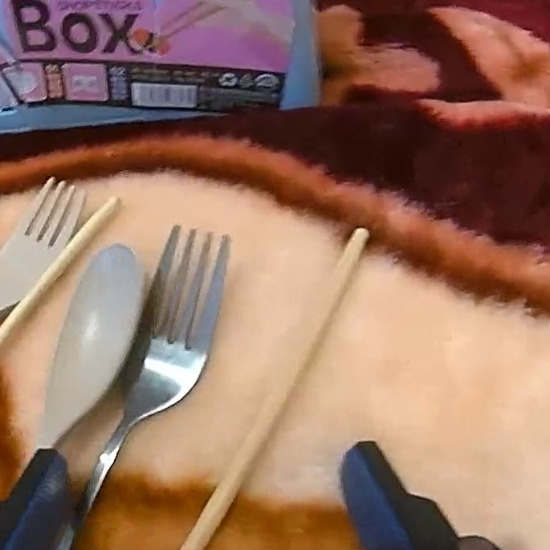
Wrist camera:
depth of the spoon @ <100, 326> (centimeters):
13.2
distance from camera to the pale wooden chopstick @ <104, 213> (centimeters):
16.6
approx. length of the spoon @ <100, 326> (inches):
2.2
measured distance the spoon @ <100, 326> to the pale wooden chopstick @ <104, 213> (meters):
0.052
